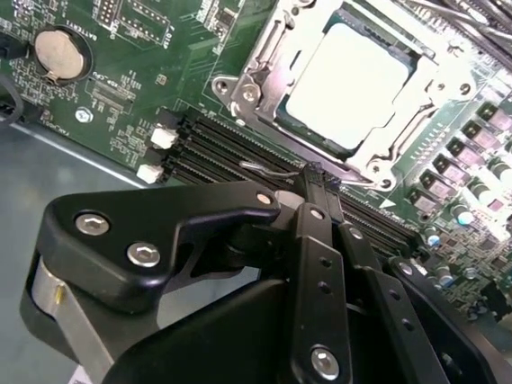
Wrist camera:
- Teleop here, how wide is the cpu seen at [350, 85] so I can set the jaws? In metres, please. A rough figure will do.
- About 0.04 m
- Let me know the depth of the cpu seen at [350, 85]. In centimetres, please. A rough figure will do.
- About 15 cm
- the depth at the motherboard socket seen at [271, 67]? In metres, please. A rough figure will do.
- About 0.15 m
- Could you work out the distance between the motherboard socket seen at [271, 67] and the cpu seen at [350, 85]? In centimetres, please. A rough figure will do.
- About 3 cm
